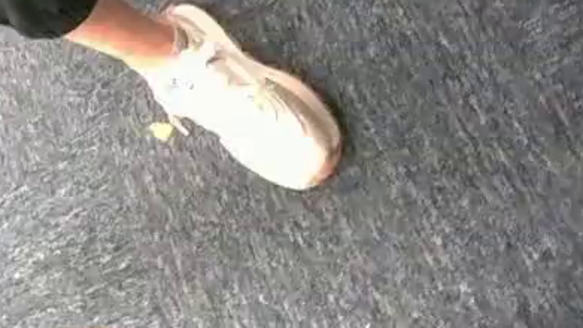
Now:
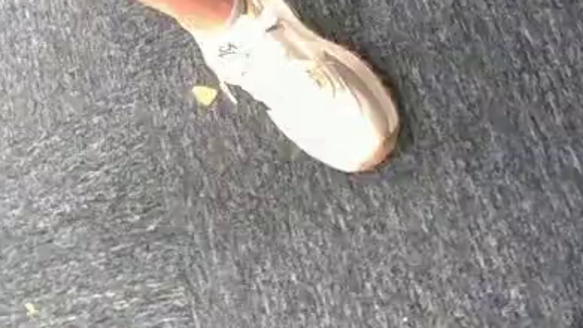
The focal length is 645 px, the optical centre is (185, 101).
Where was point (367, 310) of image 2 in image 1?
[332, 322]
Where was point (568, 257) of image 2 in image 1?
[507, 247]
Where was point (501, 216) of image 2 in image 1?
[443, 216]
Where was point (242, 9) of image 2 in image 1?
[183, 44]
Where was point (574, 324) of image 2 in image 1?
[520, 310]
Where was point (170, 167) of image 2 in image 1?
[135, 204]
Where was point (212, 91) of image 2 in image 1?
[168, 127]
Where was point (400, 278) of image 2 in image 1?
[359, 286]
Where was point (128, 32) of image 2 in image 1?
[85, 77]
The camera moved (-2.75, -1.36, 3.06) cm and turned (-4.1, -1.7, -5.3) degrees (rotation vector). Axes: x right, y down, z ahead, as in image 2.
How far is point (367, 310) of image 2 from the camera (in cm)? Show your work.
In image 1: (332, 322)
Lens distortion: small
With the camera's turn undone = (332, 322) rotated by (4.1, 1.7, 5.3) degrees = (330, 286)
Shift in x = 330 - 367 = -37 px
Pixels from centre = 330 - 185 = 145 px
Depth = (focal length × move right - pixels from centre × move ahead) / shift = (645 × (-2.75) - 145 × 3.06) / (-37) = (-1773.75 - 443.7) / (-37) = -2217.45 / (-37) = 59.9 cm
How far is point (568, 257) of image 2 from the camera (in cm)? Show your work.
In image 1: (507, 247)
Lens distortion: small
With the camera's turn undone = (507, 247) rotated by (4.1, 1.7, 5.3) degrees = (513, 231)
Shift in x = 513 - 568 = -55 px
Pixels from centre = 513 - 185 = 328 px
Depth = (focal length × move right - pixels from centre × move ahead) / shift = (645 × (-2.75) - 328 × 3.06) / (-55) = (-1773.75 - 1003.68) / (-55) = -2777.43 / (-55) = 50.5 cm
